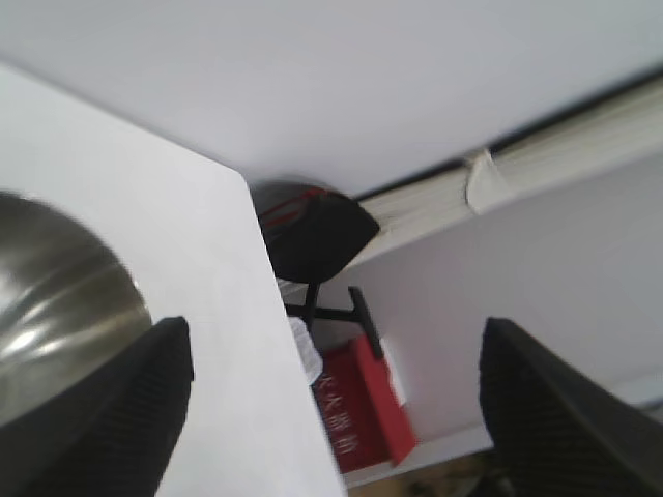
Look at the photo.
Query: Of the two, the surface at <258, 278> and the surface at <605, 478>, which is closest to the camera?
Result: surface at <605, 478>
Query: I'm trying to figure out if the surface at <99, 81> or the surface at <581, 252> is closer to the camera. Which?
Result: surface at <99, 81>
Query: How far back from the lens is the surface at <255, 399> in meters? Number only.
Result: 0.683
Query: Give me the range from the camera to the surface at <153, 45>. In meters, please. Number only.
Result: 0.576
